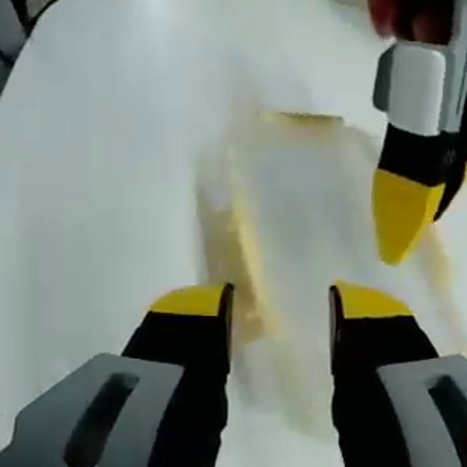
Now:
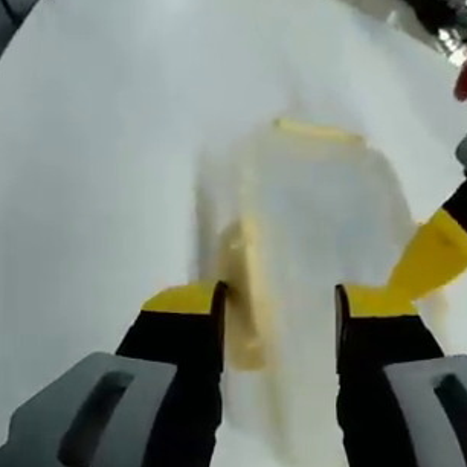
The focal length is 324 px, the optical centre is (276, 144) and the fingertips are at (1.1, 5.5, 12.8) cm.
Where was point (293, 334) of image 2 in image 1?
[296, 309]
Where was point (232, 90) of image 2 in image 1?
[216, 95]
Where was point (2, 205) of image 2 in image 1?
[16, 232]
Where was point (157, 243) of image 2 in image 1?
[163, 244]
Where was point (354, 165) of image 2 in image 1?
[335, 145]
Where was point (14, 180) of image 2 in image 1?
[24, 209]
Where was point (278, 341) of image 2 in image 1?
[278, 310]
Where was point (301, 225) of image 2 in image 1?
[292, 207]
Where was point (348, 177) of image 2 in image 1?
[330, 157]
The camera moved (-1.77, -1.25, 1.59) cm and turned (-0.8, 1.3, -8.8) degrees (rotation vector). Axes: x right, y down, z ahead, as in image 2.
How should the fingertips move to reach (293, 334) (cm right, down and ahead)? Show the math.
In image 1: (296, 309)
Lens distortion: too large to triangulate
Estimated depth ≈ 17.7 cm
Right of the camera ≈ 1.1 cm
Down from the camera ≈ 11.9 cm
Offset = (right, down, depth) − fingertips = (1.1, 11.9, 17.7) − (1.1, 5.5, 12.8) = (0.0, 6.4, 4.9) cm
If I closed now, would that point be between the fingertips? no
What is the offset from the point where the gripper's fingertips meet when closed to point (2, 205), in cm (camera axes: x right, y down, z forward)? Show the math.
In image 1: (16, 232)
Lens distortion: too large to triangulate
Estimated depth ≈ 13.5 cm
Right of the camera ≈ -15.9 cm
Down from the camera ≈ 3.5 cm
Offset = (right, down, depth) − fingertips = (-15.9, 3.5, 13.5) − (1.1, 5.5, 12.8) = (-17.0, -2.0, 0.7) cm
If I closed now, would that point be between the fingertips? no
